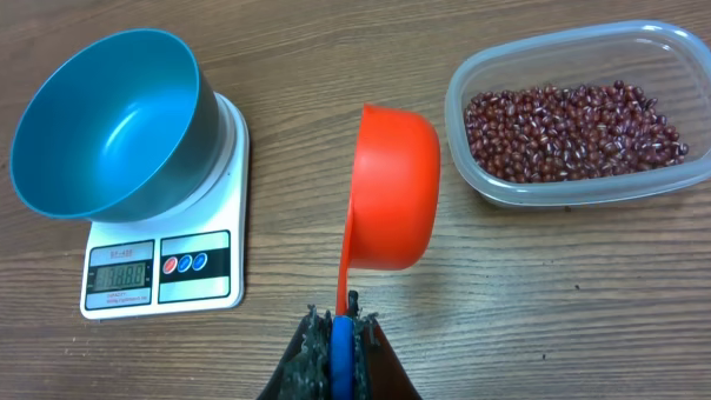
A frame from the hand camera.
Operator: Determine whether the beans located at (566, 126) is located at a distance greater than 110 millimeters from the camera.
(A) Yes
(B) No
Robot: (A) Yes
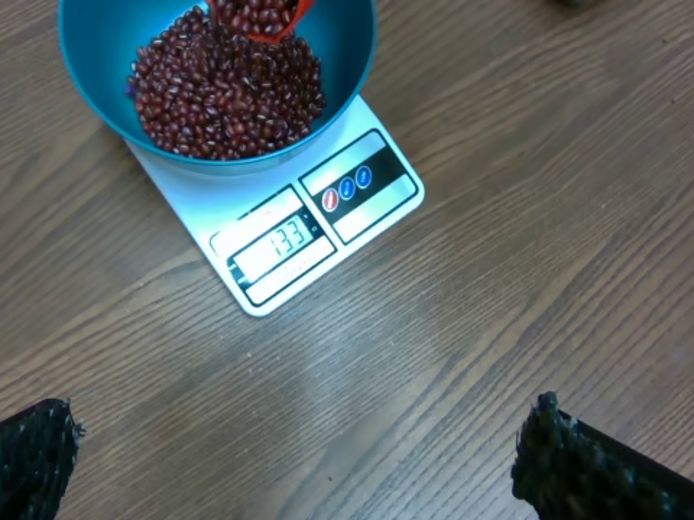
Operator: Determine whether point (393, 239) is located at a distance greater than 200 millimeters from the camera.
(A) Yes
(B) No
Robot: (A) Yes
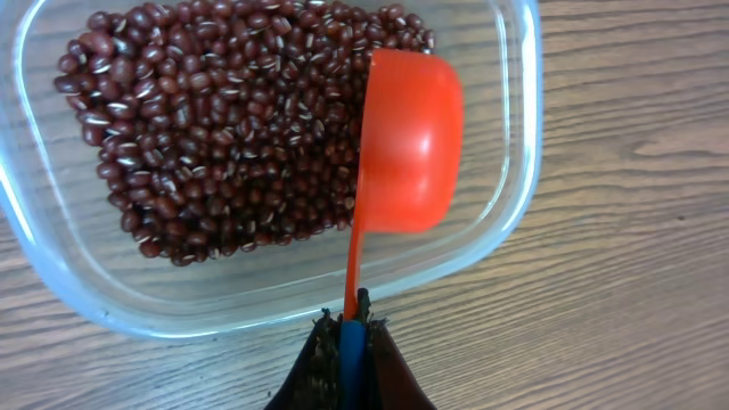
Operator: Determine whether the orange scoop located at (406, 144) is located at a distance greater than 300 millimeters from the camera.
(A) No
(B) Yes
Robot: (A) No
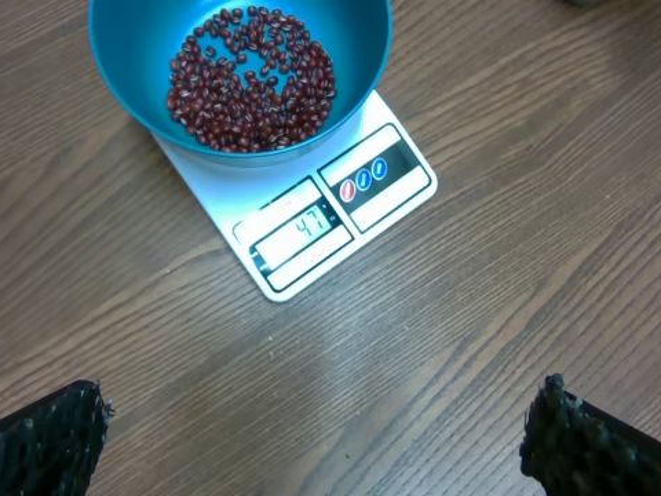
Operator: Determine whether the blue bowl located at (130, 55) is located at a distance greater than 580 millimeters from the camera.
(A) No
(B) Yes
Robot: (A) No
